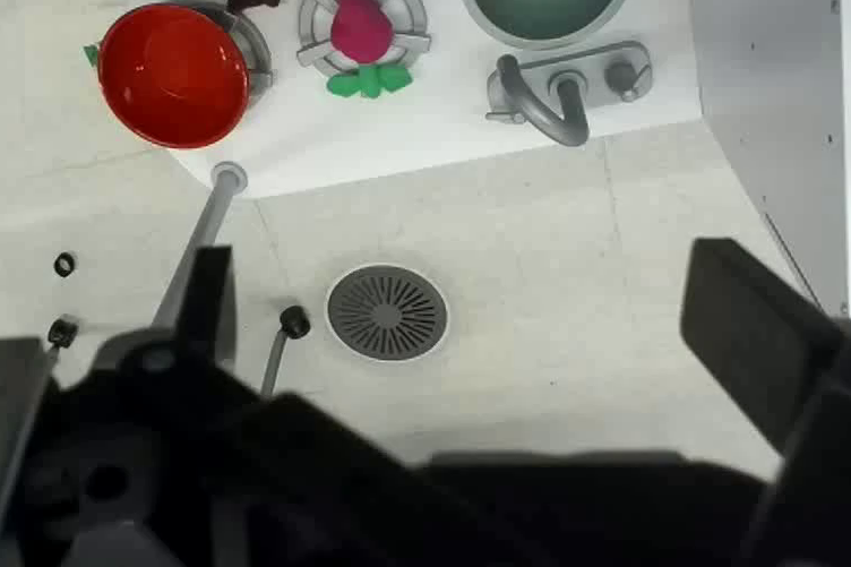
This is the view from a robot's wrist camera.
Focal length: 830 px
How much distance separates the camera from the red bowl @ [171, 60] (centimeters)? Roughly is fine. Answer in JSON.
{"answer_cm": 91}
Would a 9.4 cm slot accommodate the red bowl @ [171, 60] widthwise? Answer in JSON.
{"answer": false}
